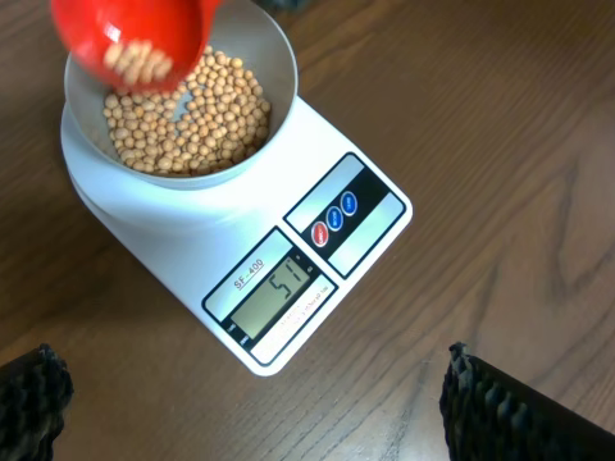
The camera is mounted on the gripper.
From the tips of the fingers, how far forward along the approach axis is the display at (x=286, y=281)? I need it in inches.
6 in

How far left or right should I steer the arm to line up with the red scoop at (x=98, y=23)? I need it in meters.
Left: 0.07 m

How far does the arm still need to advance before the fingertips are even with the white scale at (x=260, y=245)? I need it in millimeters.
157 mm

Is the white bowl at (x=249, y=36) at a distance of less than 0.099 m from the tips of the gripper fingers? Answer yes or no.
No

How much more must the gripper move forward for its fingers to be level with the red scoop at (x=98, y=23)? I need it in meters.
0.13 m

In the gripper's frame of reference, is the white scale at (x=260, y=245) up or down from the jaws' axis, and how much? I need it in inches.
Down: 2 in

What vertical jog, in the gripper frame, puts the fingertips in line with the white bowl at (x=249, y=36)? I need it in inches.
Up: 3 in

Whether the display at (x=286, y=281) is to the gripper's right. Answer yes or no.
Yes

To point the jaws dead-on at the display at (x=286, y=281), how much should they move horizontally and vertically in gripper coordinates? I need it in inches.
Right: 1 in, down: 3 in

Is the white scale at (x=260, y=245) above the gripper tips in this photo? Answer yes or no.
Yes

